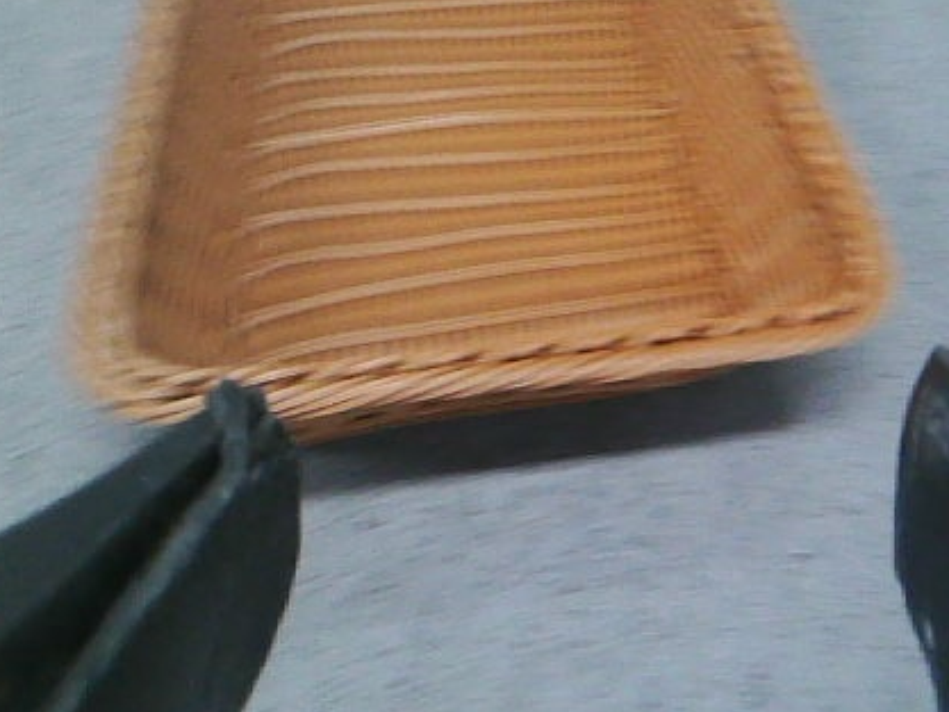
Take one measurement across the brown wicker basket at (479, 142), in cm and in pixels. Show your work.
Physical size ~ 24.2 cm
Opposite edges: (112, 157), (795, 48)
Apparent size = sqrt((795 - 112)**2 + (157 - 48)**2) = 692 px
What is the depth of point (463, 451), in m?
0.368
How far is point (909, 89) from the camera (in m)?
0.524
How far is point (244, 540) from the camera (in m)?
0.095
